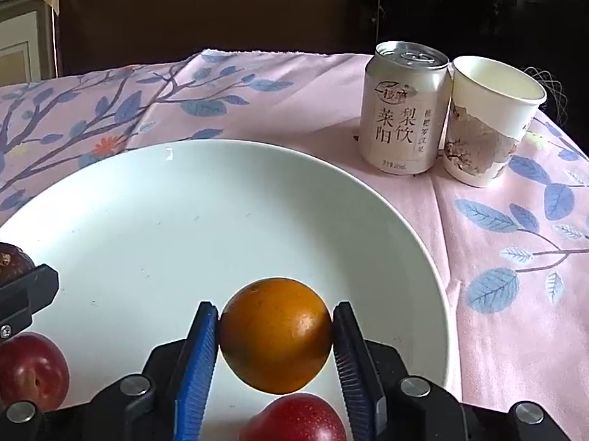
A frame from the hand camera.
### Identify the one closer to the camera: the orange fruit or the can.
The orange fruit.

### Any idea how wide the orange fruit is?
0.036 meters.

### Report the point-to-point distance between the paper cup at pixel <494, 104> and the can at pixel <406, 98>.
0.061 meters.

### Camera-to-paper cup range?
0.223 meters.

